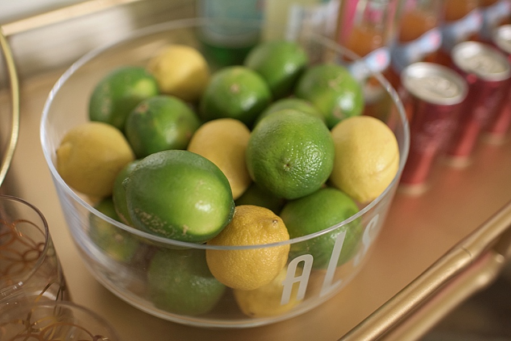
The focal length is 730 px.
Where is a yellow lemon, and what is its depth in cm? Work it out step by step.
Position in the image: (364, 158)
Opposite edges: (364, 116), (364, 202)
Apparent size = 202 − 116 = 86 px
True size ≈ 5.5 cm
Distance from the camera = focal length × true size / apparent size = 730 × 5.5 / 86 = 46.7 cm
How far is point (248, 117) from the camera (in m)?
0.52
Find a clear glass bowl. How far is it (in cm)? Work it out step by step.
Position in the image: (134, 268)
Opposite edges: (43, 115), (367, 254)
Apparent size = √((367 − 43)² + (254 − 115)²) = 353 px
True size ≈ 22.5 cm
Distance from the camera = focal length × true size / apparent size = 730 × 22.5 / 353 = 46.5 cm
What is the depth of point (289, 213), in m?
0.45
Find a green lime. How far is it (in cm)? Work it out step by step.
Position in the image: (179, 196)
Opposite edges: (124, 181), (233, 211)
Apparent size = √((233 − 124)² + (211 − 181)²) = 113 px
True size ≈ 6.3 cm
Distance from the camera = focal length × true size / apparent size = 730 × 6.3 / 113 = 40.7 cm
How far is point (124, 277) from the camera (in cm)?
44.5
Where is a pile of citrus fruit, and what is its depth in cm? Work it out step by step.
Position in the image: (229, 171)
Opposite edges: (65, 179), (397, 159)
Apparent size = √((397 − 65)² + (179 − 159)²) = 333 px
True size ≈ 21.0 cm
Distance from the camera = focal length × true size / apparent size = 730 × 21.0 / 333 = 46.0 cm
